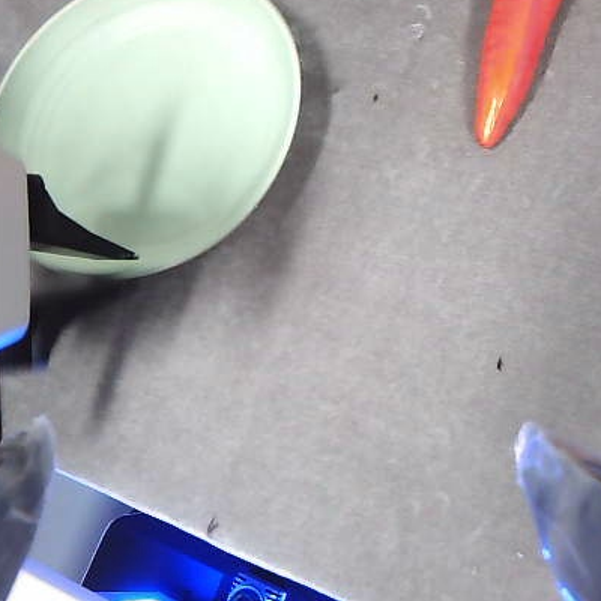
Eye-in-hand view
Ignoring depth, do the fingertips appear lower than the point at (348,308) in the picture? yes
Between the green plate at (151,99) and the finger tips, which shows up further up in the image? the green plate at (151,99)
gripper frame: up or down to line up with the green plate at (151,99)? up
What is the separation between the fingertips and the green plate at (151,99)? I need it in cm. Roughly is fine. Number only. 34
